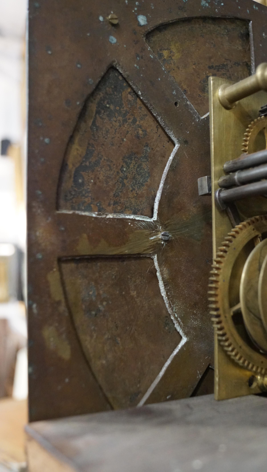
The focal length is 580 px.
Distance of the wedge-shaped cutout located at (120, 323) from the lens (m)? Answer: 0.317
